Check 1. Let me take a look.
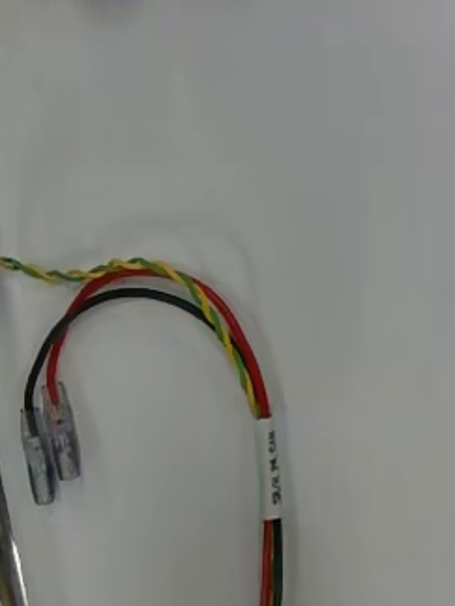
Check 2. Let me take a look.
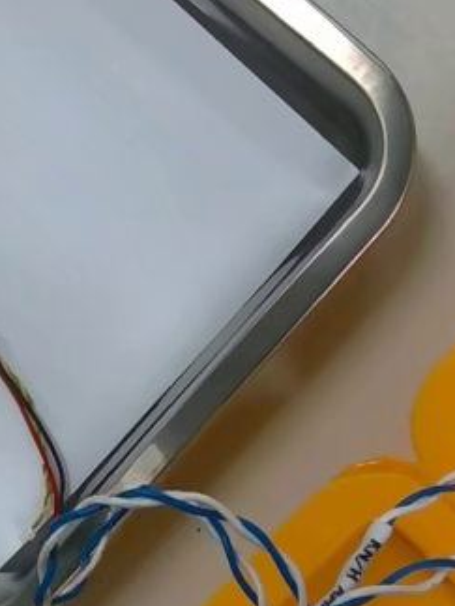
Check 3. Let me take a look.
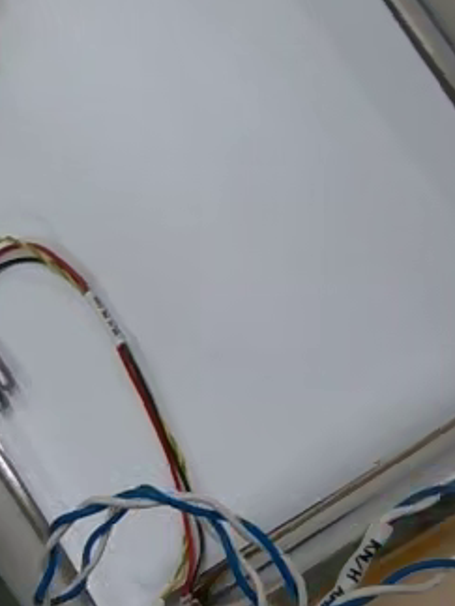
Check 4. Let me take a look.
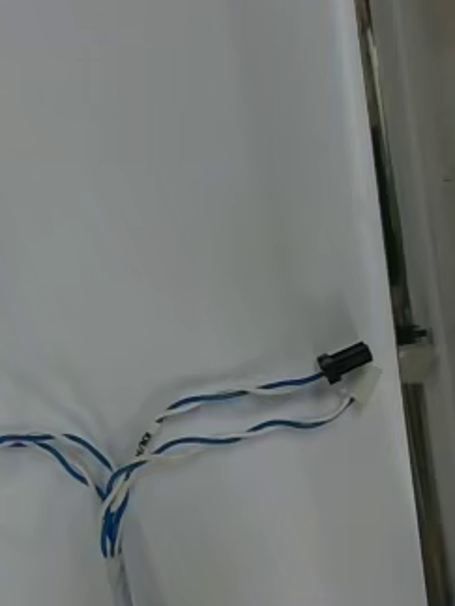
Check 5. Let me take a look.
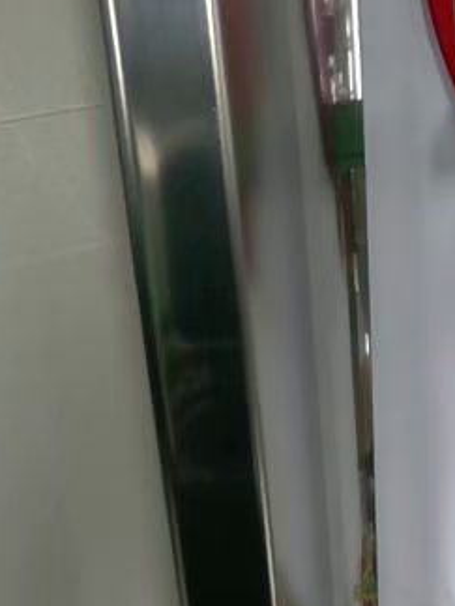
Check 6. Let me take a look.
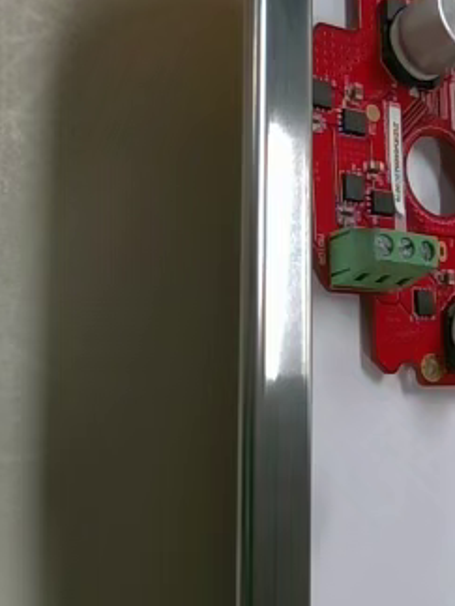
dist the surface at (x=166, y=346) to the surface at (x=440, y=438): 3.3 in
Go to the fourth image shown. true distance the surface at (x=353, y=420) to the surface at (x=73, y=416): 2.4 in
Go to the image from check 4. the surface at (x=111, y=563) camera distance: 6.4 in
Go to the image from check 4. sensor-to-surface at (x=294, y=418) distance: 6.3 in
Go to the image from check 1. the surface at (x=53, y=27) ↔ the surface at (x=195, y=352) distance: 2.9 in
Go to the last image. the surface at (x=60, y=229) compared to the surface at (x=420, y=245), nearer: the surface at (x=60, y=229)
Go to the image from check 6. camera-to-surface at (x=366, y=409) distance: 7.0 in
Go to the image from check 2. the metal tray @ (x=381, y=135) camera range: 9.7 in
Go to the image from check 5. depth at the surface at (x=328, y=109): 3.7 in
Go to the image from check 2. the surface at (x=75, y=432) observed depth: 11.5 in
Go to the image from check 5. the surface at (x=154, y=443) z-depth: 4.3 in
